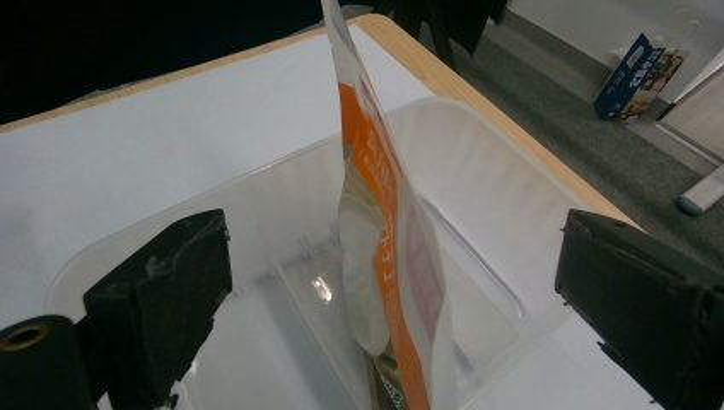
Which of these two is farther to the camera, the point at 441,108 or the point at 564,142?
the point at 564,142

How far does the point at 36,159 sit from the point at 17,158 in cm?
1.6

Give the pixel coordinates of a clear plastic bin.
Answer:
(477, 161)

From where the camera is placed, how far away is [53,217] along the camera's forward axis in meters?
0.27

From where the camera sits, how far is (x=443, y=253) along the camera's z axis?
10.71 inches

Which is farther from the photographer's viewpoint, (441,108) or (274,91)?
(274,91)

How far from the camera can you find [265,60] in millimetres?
386

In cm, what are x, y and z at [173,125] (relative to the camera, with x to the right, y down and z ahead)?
(-16.6, -7.1, 32.8)

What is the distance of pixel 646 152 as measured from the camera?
1229mm

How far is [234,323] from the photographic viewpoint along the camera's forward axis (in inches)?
9.23

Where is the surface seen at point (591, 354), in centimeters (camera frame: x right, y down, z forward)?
(14.8, 9.5, 23.5)

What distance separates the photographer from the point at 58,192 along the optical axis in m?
0.28

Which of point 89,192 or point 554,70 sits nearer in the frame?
point 89,192

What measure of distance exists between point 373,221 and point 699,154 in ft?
5.07

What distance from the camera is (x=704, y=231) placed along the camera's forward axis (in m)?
1.06

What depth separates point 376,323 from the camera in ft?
0.60

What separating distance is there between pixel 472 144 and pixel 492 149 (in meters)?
0.01

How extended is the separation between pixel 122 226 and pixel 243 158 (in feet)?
0.34
